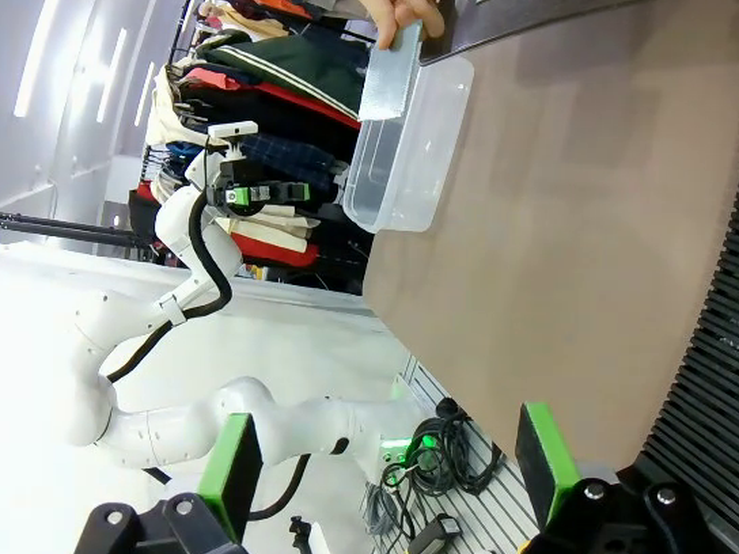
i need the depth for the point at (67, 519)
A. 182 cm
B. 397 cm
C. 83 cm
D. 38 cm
A. 182 cm
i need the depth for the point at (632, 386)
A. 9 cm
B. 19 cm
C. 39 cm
C. 39 cm
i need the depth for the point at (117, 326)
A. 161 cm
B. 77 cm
B. 77 cm
